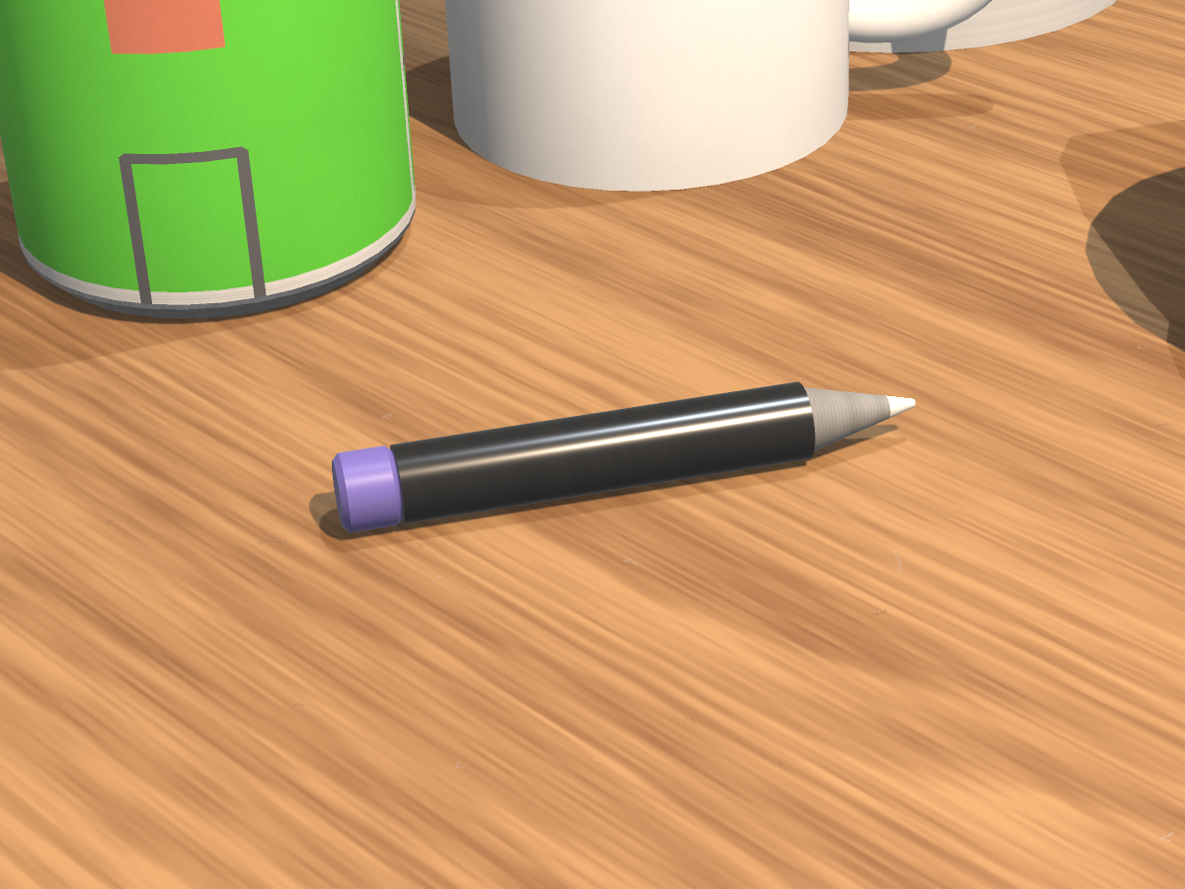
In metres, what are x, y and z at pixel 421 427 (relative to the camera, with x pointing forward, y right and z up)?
(0.399, -0.028, 0.003)

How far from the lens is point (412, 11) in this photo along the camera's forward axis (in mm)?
557

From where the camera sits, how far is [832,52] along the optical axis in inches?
18.89

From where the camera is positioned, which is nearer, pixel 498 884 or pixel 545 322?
pixel 498 884

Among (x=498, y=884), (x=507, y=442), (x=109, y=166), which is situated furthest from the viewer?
(x=109, y=166)

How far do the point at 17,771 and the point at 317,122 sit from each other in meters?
0.139

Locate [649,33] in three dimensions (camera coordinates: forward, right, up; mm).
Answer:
(455, 11, 76)

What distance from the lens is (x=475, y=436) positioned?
37.2cm

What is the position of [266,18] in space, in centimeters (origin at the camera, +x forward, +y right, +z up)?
(40.6, -5.4, 7.1)

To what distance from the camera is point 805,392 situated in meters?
0.380

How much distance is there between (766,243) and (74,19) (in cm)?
13.1

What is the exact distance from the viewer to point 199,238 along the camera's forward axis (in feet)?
1.384

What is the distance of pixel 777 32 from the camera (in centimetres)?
46.3

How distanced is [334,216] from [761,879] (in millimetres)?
172

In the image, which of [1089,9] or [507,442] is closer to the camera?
[507,442]

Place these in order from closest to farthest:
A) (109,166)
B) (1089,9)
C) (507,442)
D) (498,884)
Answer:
(498,884) → (507,442) → (109,166) → (1089,9)

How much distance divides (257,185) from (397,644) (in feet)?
0.348

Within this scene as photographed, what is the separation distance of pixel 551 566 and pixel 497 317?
0.079 meters

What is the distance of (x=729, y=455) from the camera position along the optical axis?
377 mm

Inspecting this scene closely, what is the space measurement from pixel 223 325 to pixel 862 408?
11.9 centimetres

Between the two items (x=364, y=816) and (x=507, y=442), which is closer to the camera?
(x=364, y=816)

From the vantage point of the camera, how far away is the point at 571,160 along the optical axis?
47.2cm

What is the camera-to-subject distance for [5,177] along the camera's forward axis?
19.25 inches
